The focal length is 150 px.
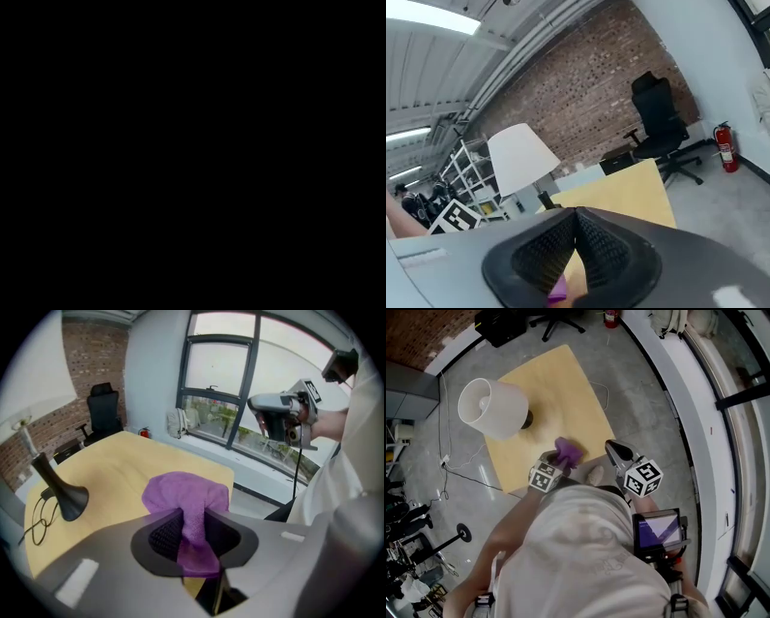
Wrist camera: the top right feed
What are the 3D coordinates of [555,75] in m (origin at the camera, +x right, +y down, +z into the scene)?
(-0.359, -1.263, 2.126)

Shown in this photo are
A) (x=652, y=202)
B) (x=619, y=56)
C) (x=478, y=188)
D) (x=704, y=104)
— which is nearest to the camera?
(x=652, y=202)

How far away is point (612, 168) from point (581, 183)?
0.913 meters

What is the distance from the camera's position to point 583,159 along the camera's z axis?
8.075 feet

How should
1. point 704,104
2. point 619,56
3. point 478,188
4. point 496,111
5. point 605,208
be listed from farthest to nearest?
point 478,188 > point 496,111 > point 619,56 > point 704,104 > point 605,208

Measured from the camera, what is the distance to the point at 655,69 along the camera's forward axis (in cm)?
161.9

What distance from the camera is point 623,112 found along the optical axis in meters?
1.977

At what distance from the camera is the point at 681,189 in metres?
1.318

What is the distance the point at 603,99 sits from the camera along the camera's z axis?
2.011 metres

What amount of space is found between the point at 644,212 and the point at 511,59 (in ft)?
8.436

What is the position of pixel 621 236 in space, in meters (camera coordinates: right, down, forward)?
(0.023, 0.043, 0.072)

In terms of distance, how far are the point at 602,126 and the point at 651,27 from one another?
5.208 ft

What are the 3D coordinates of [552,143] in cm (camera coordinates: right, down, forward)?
(-44.6, -19.4, 256.0)

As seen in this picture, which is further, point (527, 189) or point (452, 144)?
point (452, 144)

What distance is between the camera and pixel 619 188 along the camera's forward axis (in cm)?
54.2

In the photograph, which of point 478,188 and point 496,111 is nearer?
point 496,111

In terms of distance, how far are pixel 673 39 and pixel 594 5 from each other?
129.3 centimetres

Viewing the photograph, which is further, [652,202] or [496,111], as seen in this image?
[496,111]

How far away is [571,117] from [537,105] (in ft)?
2.236

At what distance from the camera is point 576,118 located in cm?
226.0

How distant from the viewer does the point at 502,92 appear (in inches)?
103.00

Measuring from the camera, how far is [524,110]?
2551 millimetres

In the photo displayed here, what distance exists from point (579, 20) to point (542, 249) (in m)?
2.612
